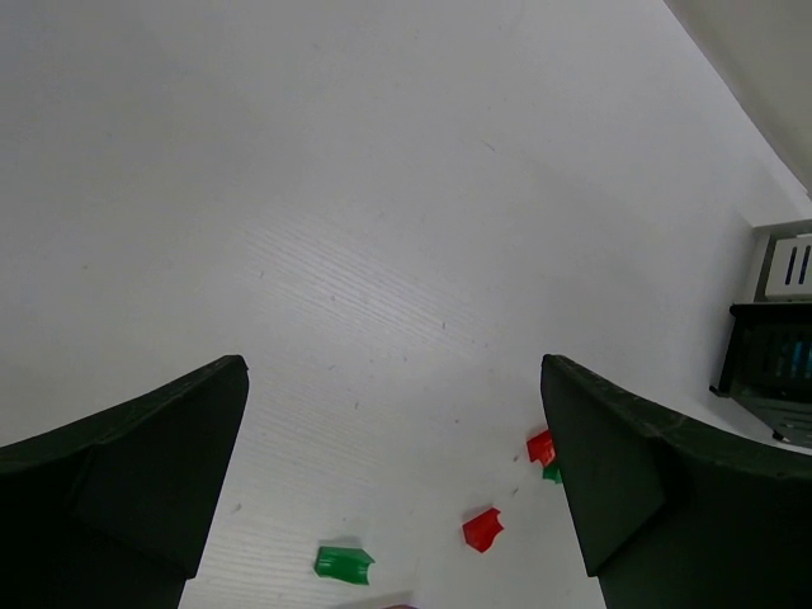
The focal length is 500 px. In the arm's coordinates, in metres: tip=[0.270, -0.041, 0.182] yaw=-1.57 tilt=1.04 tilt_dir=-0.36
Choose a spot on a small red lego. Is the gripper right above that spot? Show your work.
Small red lego: at (480, 532)
Going straight down, the gripper lands at: (252, 350)
Gap right in the picture ≈ 0.170 m
Gap up in the picture ≈ -0.142 m
Picture right, in the arm's axes = (cos(yaw), sin(yaw)) = (cos(-1.57), sin(-1.57)) = (0.001, -1.000)
Picture up, in the arm's axes = (-sin(yaw), cos(yaw)) = (1.000, 0.001)
Move = gap right * picture right + gap up * picture up = 0.170 * (0.001, -1.000) + (-0.142) * (1.000, 0.001) = (-0.142, -0.170) m
New position = tip + move = (0.270, -0.041) + (-0.142, -0.170) = (0.128, -0.211) m
Distance to move = sqrt((-0.142)^2 + (-0.170)^2) = 0.222 m
Lined up (within 0.02 m)? 0.222 >= 0.02, so no
